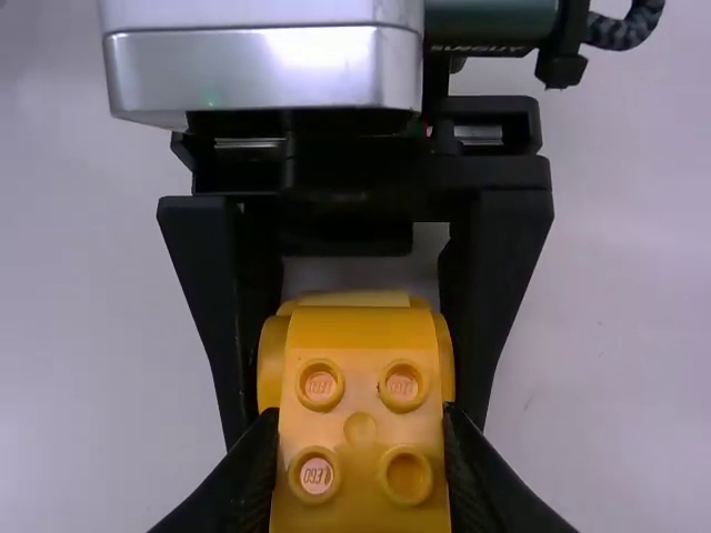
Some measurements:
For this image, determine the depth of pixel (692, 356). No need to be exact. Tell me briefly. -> The camera's distance to pixel (692, 356) comes out to 15 cm.
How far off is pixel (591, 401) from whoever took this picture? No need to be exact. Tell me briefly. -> Pixel (591, 401) sits 15 cm from the camera.
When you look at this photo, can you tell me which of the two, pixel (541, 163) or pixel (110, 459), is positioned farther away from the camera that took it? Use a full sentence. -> When pixel (541, 163) and pixel (110, 459) are compared by camera distance, the farther is pixel (110, 459).
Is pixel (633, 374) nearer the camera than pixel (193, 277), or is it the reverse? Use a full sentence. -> Between pixel (193, 277) and pixel (633, 374), the nearer to the camera turns out to be pixel (193, 277).
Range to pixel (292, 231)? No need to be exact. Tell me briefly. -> The camera sees pixel (292, 231) at a depth of 15 cm.
